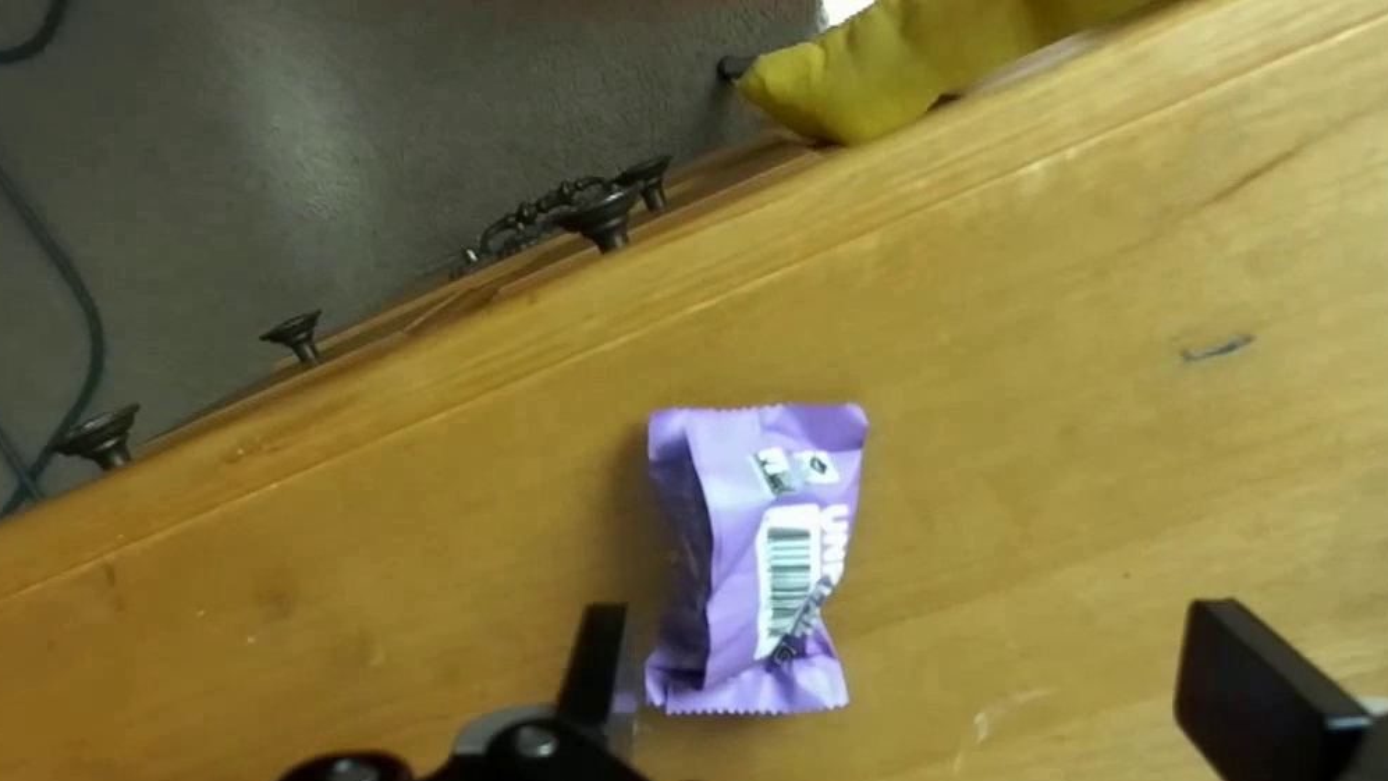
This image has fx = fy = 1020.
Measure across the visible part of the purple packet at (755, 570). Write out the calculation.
True size ~ 6.7 cm
Opposite edges: (754, 713), (758, 408)
Apparent size = sqrt((758 - 754)**2 + (713 - 408)**2) = 305 px
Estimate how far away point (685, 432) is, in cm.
20.0
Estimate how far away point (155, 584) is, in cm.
23.8
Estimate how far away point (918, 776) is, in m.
0.253
